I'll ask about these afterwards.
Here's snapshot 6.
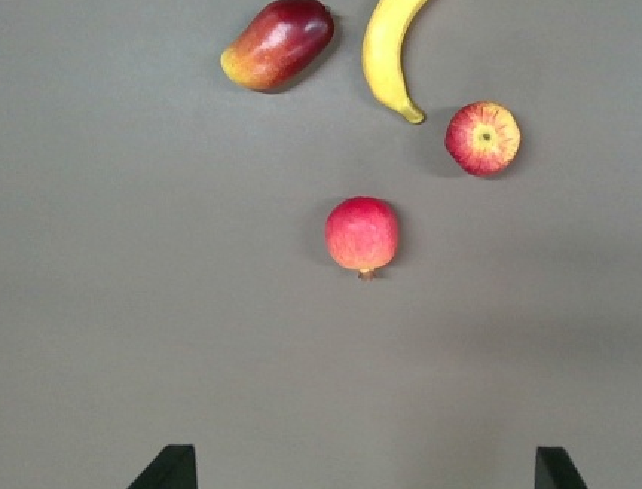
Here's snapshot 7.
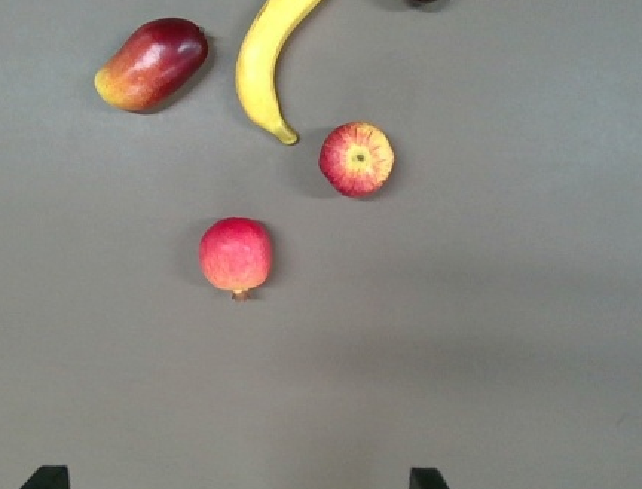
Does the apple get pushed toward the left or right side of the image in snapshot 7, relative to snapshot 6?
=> left
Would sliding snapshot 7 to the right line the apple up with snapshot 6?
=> yes
